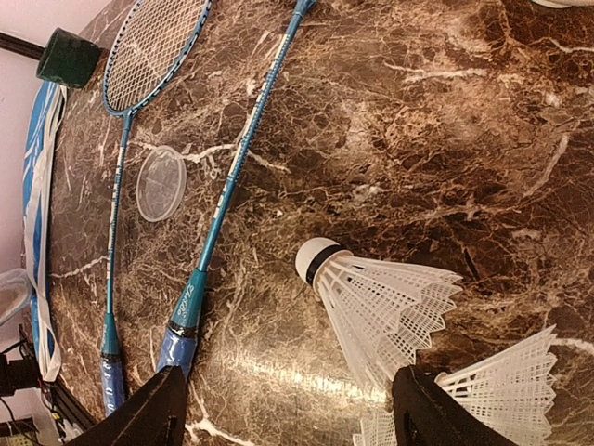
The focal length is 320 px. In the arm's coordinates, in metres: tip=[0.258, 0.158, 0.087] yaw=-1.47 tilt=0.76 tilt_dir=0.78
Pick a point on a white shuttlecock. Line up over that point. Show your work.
White shuttlecock: pixel (386, 307)
Spot straight below the gripper: (360, 338)
Offset right in the picture ≈ 0.014 m
Offset up in the picture ≈ 0.018 m
Picture right, in the arm's axes = (cos(yaw), sin(yaw)) = (cos(-1.47), sin(-1.47)) = (0.101, -0.995)
Picture up, in the arm's axes = (-sin(yaw), cos(yaw)) = (0.995, 0.101)
Move = offset right × picture right + offset up × picture up = 0.014 × (0.101, -0.995) + 0.018 × (0.995, 0.101) = (0.019, -0.012) m
New position = tip + move = (0.258, 0.158) + (0.019, -0.012) = (0.277, 0.146) m
Length of the move = √(0.019² + (-0.012)²) = 0.022 m
Already lined up (within 0.02 m)? 0.022 ≥ 0.02, so no
